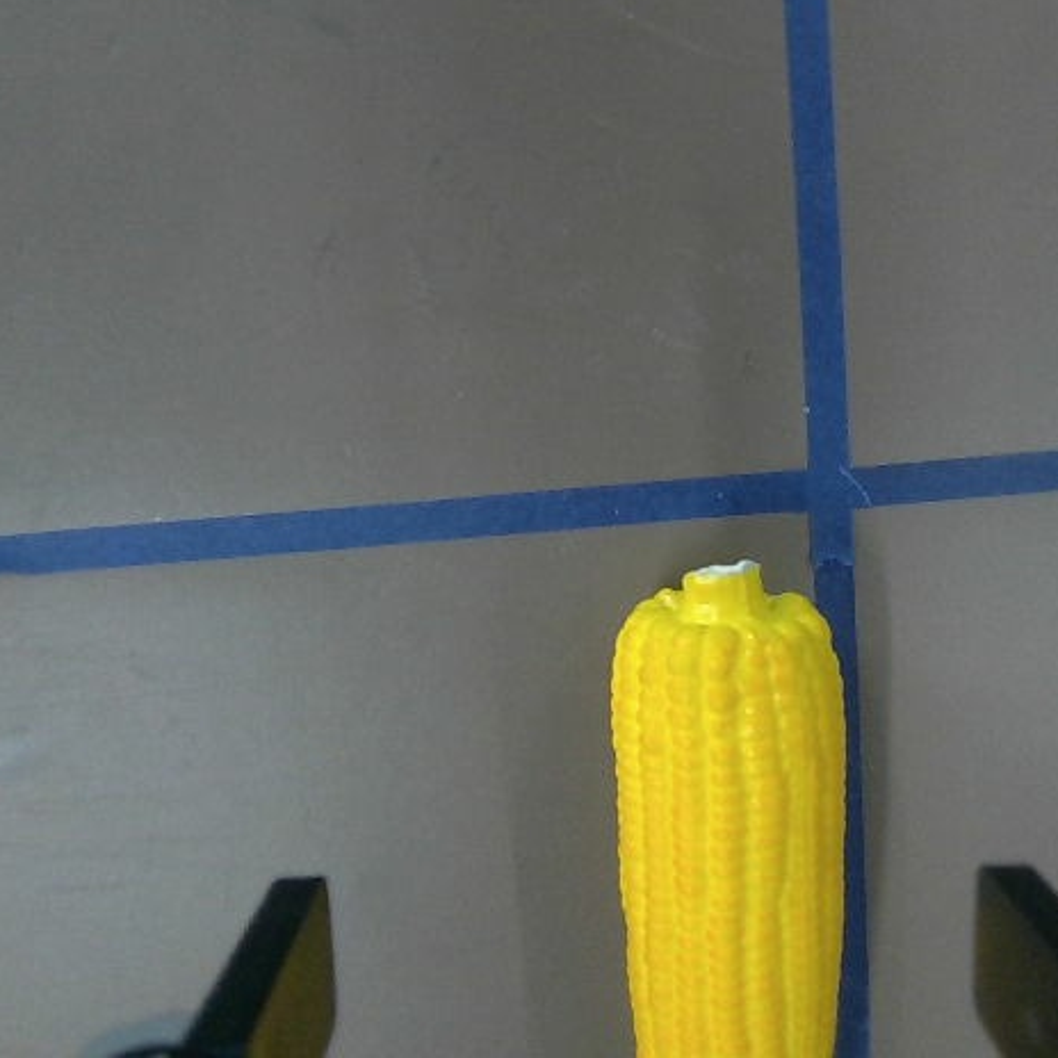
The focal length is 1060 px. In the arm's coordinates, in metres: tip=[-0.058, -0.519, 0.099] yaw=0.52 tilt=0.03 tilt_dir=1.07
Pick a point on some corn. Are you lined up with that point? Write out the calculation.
Corn: at (728, 676)
Where the gripper would land: (618, 754)
Gap right in the picture ≈ 0.022 m
Gap up in the picture ≈ 0.020 m
Picture right, in the arm's axes = (cos(yaw), sin(yaw)) = (cos(0.52), sin(0.52)) = (0.868, 0.497)
Picture up, in the arm's axes = (-sin(yaw), cos(yaw)) = (-0.497, 0.868)
Move = gap right × picture right + gap up × picture up = 0.022 × (0.868, 0.497) + 0.020 × (-0.497, 0.868) = (0.009, 0.028) m
New position = tip + move = (-0.058, -0.519) + (0.009, 0.028) = (-0.049, -0.491) m
Length of the move = √(0.009² + 0.028²) = 0.029 m
Lined up (within 0.02 m)? 0.029 ≥ 0.02, so no
